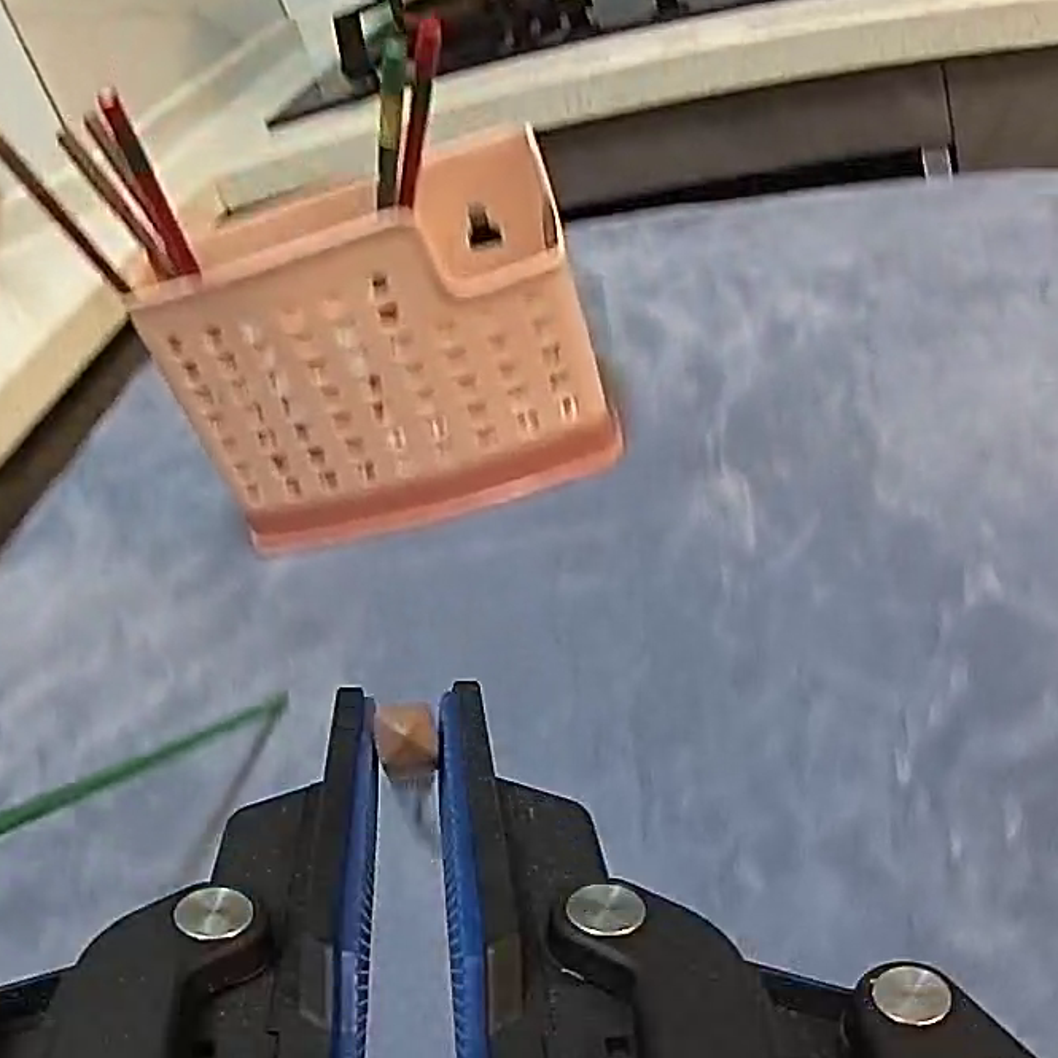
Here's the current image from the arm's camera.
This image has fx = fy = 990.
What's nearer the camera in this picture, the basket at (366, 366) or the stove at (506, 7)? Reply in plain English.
Closer: the basket
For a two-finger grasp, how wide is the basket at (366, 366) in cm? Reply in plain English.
It measures about 18.0 centimetres.
